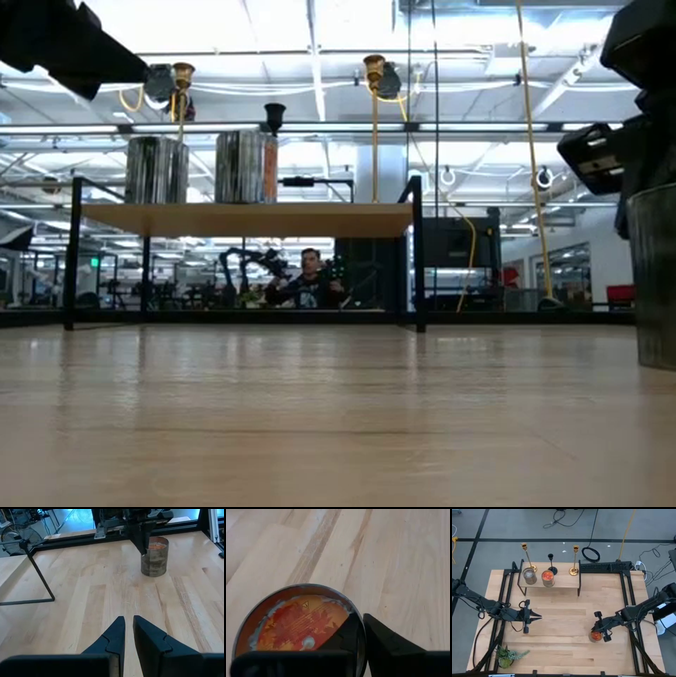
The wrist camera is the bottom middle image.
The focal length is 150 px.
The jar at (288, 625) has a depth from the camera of 118 millimeters.
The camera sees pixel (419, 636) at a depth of 174 millimeters.
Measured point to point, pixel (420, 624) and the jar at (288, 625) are 152 millimeters apart.
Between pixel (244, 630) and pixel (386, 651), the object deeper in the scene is pixel (244, 630).
